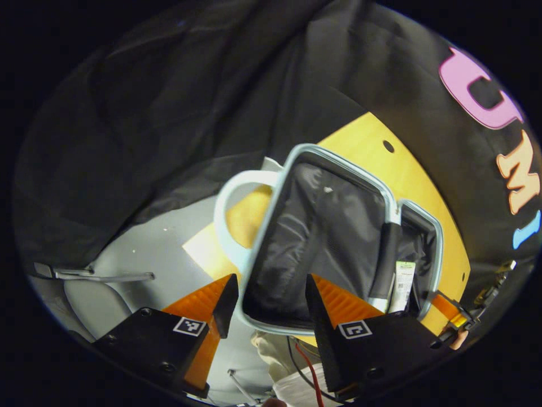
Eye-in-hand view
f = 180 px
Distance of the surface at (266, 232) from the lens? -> about 0.214 m
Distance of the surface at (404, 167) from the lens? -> about 0.480 m
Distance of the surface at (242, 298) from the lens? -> about 0.181 m
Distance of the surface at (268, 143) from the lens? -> about 0.923 m
